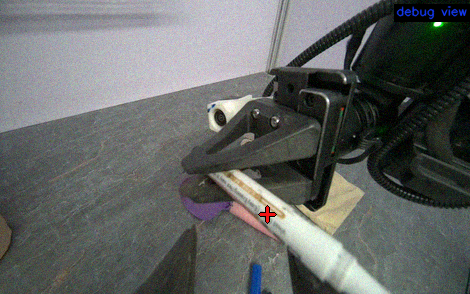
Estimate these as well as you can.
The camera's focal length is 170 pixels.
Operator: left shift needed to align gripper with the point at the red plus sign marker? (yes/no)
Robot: No
